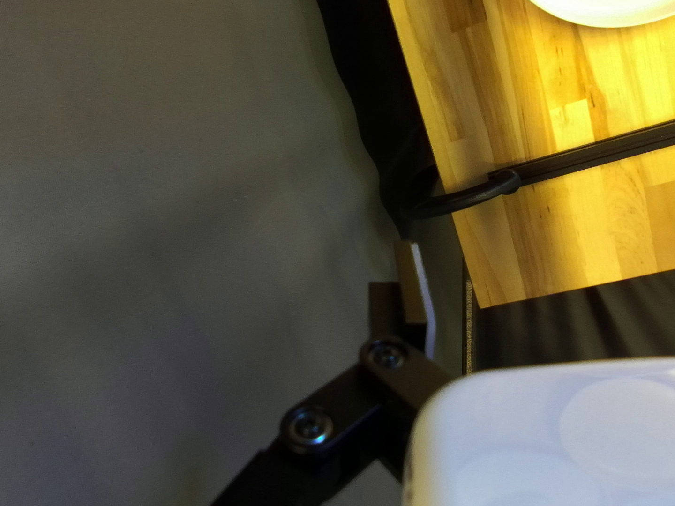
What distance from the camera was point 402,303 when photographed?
0.115 m

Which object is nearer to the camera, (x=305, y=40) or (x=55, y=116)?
(x=55, y=116)

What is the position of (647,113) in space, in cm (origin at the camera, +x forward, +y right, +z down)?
(46.9, 29.3, -13.2)

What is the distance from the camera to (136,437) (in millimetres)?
268

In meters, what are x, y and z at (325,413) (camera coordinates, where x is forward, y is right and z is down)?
(0.095, -0.002, 0.031)

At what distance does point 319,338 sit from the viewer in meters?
0.432

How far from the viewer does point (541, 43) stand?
0.469 meters

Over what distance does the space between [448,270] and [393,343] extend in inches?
19.02

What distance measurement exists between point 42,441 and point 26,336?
4.8 centimetres

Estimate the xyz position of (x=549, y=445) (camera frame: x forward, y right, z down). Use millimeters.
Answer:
(66, 29, 26)

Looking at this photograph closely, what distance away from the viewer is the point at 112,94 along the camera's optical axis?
310mm

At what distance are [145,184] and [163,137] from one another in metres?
0.041

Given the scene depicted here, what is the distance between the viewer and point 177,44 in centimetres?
36.9

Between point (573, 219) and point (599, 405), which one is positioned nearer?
point (599, 405)

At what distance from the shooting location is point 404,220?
1.890ft

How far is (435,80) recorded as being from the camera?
50.4 centimetres

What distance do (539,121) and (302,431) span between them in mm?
480

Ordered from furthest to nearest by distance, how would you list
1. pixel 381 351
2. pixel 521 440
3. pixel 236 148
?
pixel 236 148 → pixel 381 351 → pixel 521 440

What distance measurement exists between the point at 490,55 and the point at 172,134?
0.314m

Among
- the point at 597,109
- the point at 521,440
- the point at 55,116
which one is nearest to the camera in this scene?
the point at 521,440

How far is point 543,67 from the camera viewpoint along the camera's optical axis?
1.561 ft

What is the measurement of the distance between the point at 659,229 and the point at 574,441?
53.3 centimetres

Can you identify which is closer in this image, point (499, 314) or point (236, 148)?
point (236, 148)
